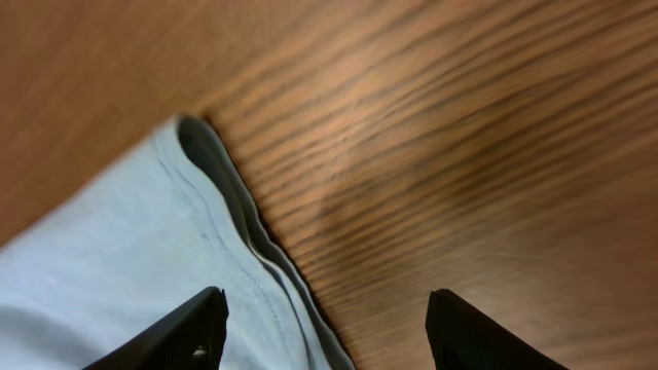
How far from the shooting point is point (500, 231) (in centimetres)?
12.9

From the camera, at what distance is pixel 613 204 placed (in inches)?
4.62

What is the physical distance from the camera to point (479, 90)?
0.397 ft

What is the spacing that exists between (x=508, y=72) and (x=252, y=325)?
16.0 cm

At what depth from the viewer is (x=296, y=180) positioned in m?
0.147

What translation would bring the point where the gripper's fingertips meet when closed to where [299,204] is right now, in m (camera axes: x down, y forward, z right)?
(-0.026, 0.054, -0.012)

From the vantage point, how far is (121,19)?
15.3cm

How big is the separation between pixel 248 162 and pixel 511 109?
0.356 ft

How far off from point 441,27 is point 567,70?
4.5 cm

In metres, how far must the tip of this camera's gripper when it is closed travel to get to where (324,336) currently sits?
0.074

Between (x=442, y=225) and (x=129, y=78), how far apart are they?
0.158m

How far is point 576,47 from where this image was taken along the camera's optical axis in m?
0.111

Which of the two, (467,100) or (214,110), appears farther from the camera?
(214,110)

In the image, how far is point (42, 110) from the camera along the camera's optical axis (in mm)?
177

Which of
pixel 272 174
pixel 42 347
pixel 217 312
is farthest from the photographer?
pixel 42 347

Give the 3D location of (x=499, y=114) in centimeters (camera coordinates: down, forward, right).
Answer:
(-2.5, 12.1, 6.3)

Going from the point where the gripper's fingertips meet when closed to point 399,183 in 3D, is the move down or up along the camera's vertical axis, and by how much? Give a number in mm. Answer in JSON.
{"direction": "up", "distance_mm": 35}

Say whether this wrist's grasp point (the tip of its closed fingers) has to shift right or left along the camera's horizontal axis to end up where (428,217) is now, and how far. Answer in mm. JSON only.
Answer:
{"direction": "right", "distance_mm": 42}

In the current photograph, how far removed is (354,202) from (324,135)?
31 mm

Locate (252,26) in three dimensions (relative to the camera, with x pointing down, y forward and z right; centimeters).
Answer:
(-6.5, 13.8, -3.1)

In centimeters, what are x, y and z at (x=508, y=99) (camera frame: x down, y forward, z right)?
(-3.0, 11.9, 6.6)

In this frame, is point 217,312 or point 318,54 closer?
point 217,312

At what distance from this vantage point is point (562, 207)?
122mm

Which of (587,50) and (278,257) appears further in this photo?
(278,257)

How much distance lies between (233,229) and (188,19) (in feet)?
0.313

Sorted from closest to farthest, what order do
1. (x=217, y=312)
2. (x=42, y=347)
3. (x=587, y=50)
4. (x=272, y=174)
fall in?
1. (x=217, y=312)
2. (x=587, y=50)
3. (x=272, y=174)
4. (x=42, y=347)

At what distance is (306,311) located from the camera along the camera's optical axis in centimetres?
15.6
